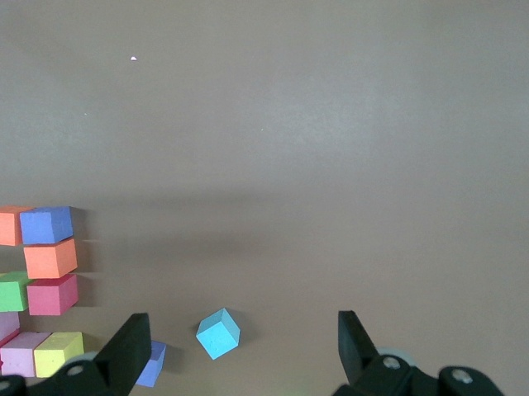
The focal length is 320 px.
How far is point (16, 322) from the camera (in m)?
0.665
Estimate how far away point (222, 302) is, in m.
0.665
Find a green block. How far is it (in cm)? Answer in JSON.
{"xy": [13, 282], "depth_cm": 59.7}
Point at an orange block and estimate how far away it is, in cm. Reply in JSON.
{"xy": [48, 261], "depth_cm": 58.8}
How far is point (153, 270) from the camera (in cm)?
65.6
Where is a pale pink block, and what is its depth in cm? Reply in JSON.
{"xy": [17, 352], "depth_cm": 61.9}
